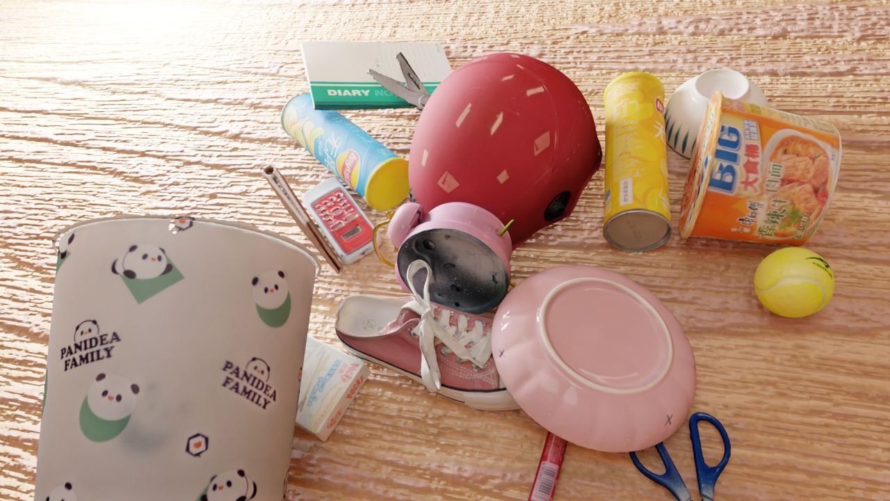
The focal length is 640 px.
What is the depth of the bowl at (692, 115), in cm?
73.7
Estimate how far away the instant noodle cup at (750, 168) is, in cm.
62.9
